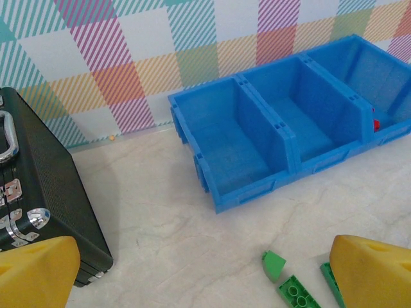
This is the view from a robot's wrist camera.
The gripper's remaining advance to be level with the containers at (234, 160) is 0.40 meters.
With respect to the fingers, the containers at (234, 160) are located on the right.
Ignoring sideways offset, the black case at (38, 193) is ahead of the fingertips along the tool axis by 0.16 meters.
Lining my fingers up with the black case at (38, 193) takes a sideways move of 0.18 meters left.
